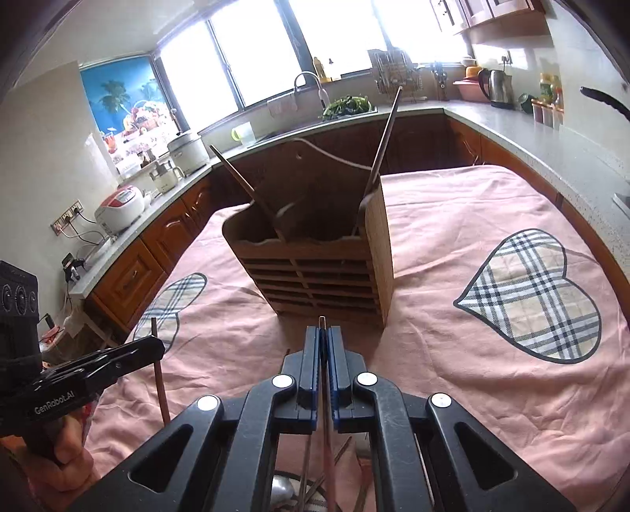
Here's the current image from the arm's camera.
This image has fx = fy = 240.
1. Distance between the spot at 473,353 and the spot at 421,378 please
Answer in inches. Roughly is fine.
approx 2 in
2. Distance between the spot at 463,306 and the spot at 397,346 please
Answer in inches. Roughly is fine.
approx 3 in
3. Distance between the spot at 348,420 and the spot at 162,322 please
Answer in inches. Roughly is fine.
approx 16 in
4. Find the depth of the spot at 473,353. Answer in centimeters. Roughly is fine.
It's about 19 cm away.
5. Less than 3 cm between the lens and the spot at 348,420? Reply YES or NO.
NO
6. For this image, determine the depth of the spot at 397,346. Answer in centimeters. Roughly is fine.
The camera is 22 cm from the spot at 397,346.
